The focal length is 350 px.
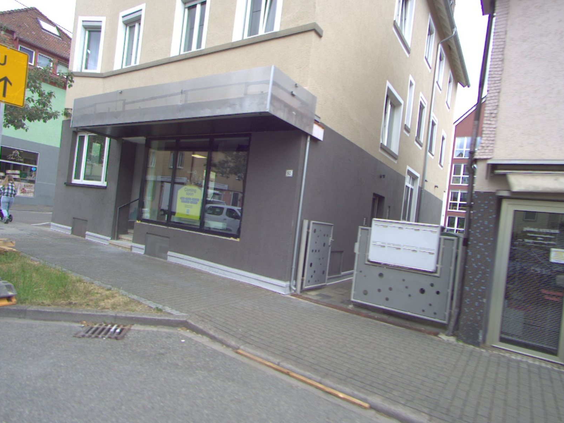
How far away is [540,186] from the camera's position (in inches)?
171

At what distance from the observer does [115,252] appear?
8919 millimetres

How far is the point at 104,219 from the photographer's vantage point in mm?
10066

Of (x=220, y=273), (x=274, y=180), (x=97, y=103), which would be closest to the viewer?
(x=274, y=180)

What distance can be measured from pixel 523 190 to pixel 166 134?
7.34 metres

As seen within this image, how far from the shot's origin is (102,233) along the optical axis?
10.1 m

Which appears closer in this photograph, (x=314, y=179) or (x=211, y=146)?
(x=314, y=179)

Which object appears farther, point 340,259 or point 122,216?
point 122,216

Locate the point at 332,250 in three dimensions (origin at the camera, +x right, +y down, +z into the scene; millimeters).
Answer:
(1146, 851, 7888)

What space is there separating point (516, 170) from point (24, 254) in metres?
9.17

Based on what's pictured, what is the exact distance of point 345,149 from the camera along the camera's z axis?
8.10 meters

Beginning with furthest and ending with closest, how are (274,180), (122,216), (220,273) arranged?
(122,216) > (220,273) > (274,180)

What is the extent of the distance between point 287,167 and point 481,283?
147 inches

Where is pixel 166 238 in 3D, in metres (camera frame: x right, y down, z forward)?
(-2.84, 0.63, 8.53)

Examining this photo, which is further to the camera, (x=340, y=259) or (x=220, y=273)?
(x=340, y=259)

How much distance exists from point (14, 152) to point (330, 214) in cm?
2166

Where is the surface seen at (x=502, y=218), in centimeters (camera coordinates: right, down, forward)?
(300, 9, 475)

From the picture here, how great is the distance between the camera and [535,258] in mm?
7654

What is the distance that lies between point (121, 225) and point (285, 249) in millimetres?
5828

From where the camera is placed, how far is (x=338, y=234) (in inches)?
324

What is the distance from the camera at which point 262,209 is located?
6.93 metres

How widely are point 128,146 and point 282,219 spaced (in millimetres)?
5898

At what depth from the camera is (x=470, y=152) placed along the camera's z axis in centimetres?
507
